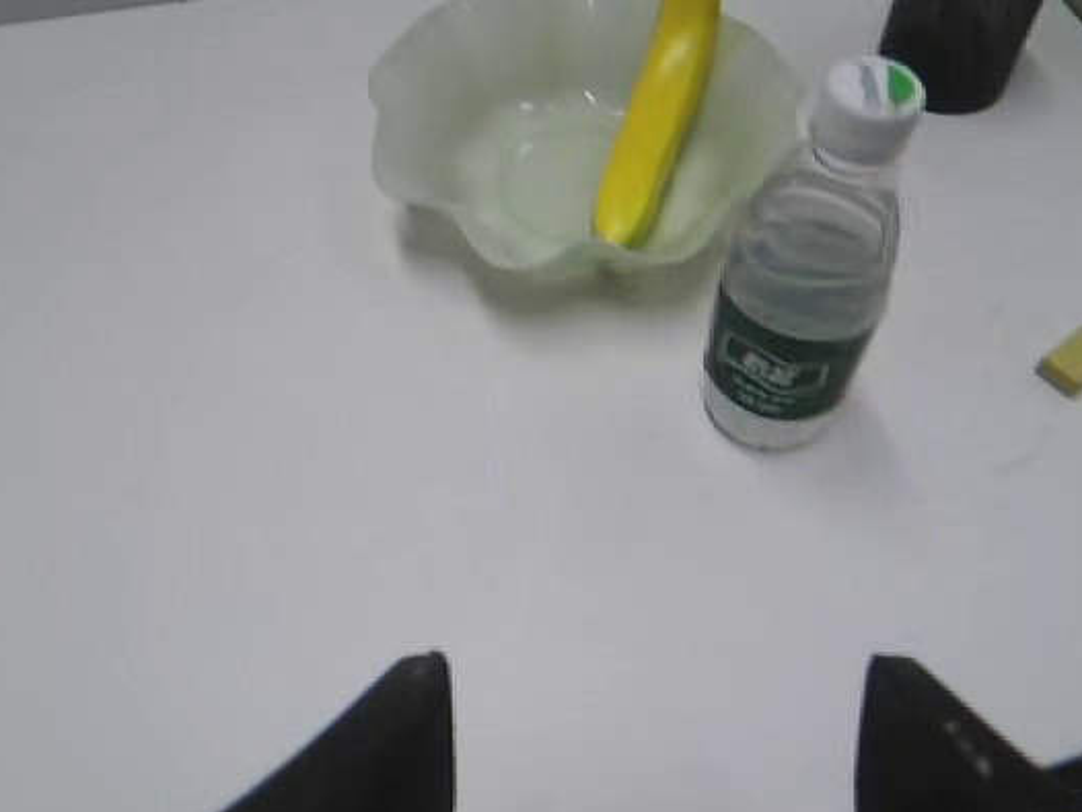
Turned upside down by a half turn, would the image show the bottle located at (807,268) in its left half?
[1] yes [2] no

1

Pulling the cap located at (871,97) to centre it in the picture: is the trailing edge its right or left side?
[1] left [2] right

2

If the cap located at (871,97) and the bottle located at (807,268) were moved into a crowded drawer, which would need the smaller clear patch, the bottle located at (807,268) or the cap located at (871,97)?
[1] the cap [2] the bottle

1

Hit the bottle located at (807,268) from its right side, as seen in the image: would it move toward the picture's middle?
[1] yes [2] no

1

In top-left-origin pixel coordinates, would checking whether the y of the cap located at (871,97) exceeds the y of the bottle located at (807,268) return true?
[1] no [2] yes

1

If objects in the photo were listed from top to bottom, which of the cap located at (871,97) or the bottle located at (807,268) would come later?
[1] the bottle [2] the cap

1

